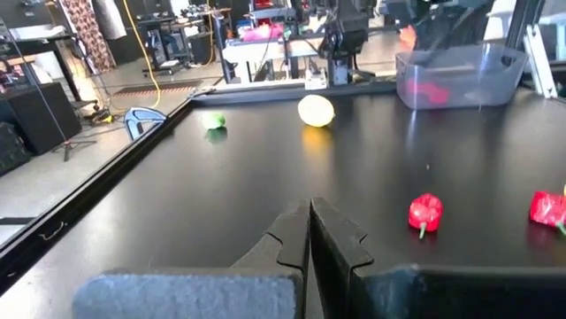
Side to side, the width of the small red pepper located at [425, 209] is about 3.3 cm.
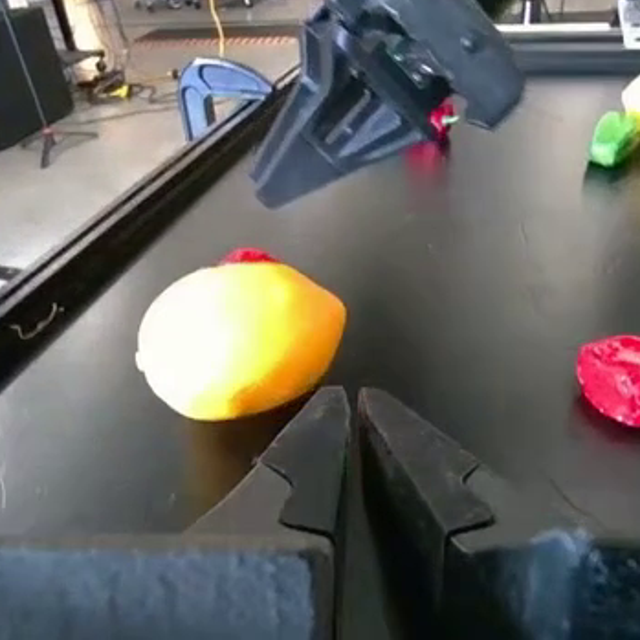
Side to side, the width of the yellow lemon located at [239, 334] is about 7.6 cm.
